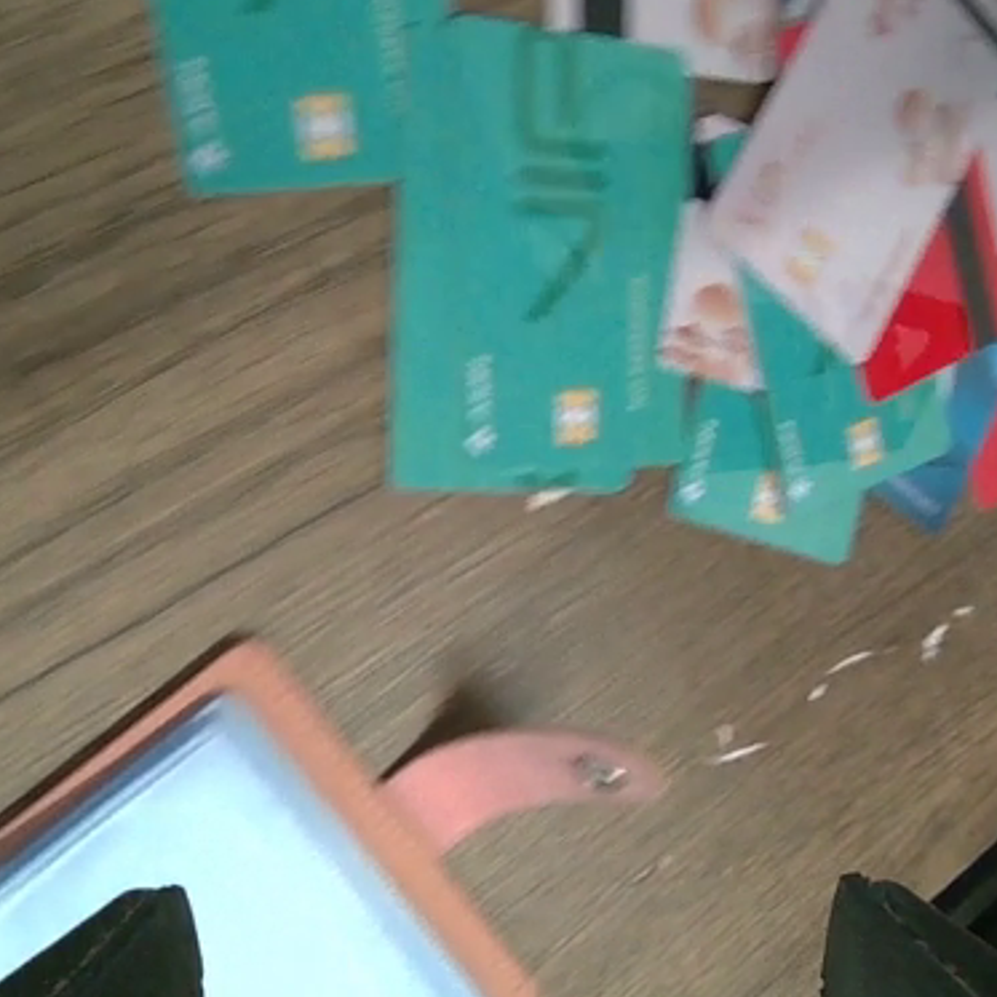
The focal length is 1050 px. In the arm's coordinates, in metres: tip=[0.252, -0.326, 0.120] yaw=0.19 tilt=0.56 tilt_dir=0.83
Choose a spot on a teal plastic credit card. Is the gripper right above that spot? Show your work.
Teal plastic credit card: at (546, 140)
Where the gripper would land: (250, 699)
Error right in the picture ≈ 0.062 m
Error up in the picture ≈ 0.105 m
Picture right, in the arm's axes = (cos(yaw), sin(yaw)) = (cos(0.19), sin(0.19)) = (0.982, 0.189)
Picture up, in the arm's axes = (-sin(yaw), cos(yaw)) = (-0.189, 0.982)
Move = error right * picture right + error up * picture up = 0.062 * (0.982, 0.189) + 0.105 * (-0.189, 0.982) = (0.041, 0.115) m
New position = tip + move = (0.252, -0.326) + (0.041, 0.115) = (0.293, -0.211) m
Distance to move = sqrt(0.041^2 + 0.115^2) = 0.122 m
Lined up (within 0.02 m)? 0.122 >= 0.02, so no
